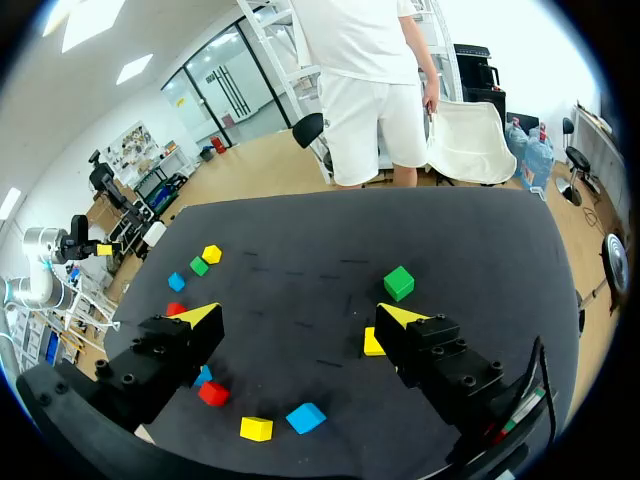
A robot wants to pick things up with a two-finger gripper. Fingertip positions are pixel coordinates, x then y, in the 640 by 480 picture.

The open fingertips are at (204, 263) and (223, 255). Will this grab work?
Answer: No

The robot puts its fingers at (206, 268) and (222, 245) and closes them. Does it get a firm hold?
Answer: No

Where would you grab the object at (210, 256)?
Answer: [[212, 266], [220, 246]]

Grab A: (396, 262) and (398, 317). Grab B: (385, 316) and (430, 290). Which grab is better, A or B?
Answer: A

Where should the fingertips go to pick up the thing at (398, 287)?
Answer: [[383, 299], [413, 276]]

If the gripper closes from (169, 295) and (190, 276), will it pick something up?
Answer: Yes

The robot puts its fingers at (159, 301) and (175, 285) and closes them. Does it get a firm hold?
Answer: No

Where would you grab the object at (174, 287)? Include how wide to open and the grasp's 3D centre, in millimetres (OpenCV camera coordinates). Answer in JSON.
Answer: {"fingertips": [[170, 292], [188, 275]], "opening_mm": 71, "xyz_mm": [-313, 128, 445]}

